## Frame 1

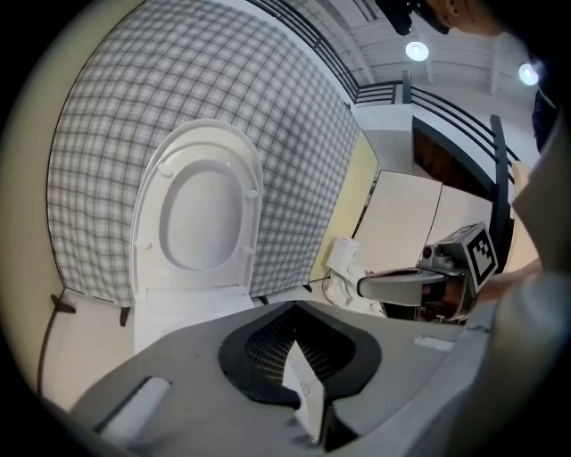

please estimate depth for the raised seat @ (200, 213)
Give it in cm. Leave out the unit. 37
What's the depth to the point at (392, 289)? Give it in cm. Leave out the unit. 11
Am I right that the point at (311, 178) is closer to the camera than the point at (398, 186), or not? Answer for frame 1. Yes
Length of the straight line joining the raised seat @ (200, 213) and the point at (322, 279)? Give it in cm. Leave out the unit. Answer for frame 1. 160
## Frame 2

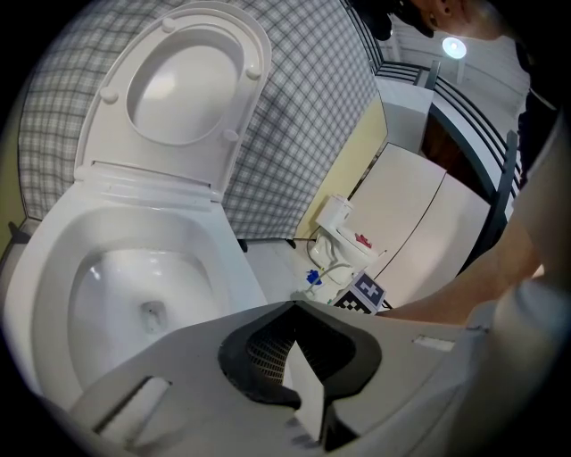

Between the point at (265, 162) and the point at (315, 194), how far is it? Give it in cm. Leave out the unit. 58
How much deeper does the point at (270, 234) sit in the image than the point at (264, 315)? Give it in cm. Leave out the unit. 102
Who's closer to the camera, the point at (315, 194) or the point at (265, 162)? point at (265, 162)
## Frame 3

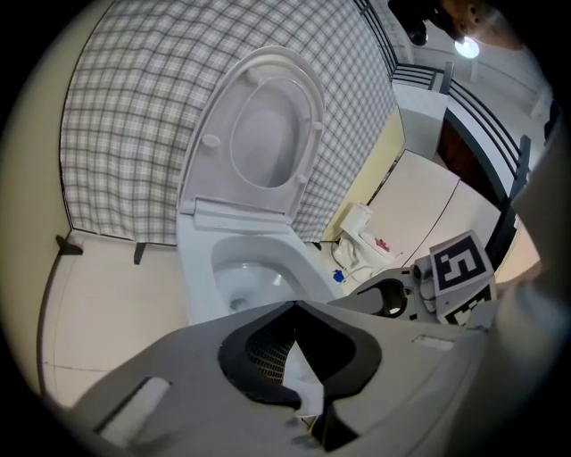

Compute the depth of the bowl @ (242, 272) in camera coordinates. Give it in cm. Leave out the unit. 42
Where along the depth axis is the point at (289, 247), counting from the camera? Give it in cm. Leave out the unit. 42
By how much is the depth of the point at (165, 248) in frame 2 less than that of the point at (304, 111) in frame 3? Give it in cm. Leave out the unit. 9
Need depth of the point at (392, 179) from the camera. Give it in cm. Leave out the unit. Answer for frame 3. 150
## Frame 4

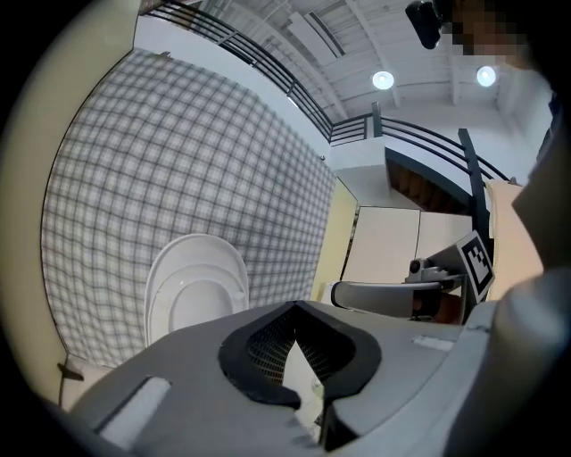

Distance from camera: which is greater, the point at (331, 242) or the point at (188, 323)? point at (331, 242)
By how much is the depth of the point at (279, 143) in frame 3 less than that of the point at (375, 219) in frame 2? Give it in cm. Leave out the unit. 105
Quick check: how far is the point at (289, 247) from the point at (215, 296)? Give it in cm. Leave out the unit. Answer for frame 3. 27
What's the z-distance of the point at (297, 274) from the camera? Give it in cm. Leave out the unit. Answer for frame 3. 41
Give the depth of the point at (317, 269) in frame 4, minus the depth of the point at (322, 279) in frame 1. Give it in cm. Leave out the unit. -34
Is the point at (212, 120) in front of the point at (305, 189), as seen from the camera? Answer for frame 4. Yes
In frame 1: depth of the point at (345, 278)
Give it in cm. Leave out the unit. 127
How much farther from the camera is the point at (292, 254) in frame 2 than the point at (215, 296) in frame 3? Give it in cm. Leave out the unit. 106
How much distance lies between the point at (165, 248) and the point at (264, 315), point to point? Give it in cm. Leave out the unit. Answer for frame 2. 33
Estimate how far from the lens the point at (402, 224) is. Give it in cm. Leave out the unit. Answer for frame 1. 133
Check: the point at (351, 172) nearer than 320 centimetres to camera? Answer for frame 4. Yes
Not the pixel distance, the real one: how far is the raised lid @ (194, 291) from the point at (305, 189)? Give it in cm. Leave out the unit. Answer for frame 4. 94
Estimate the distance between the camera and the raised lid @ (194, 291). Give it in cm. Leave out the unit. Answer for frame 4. 38
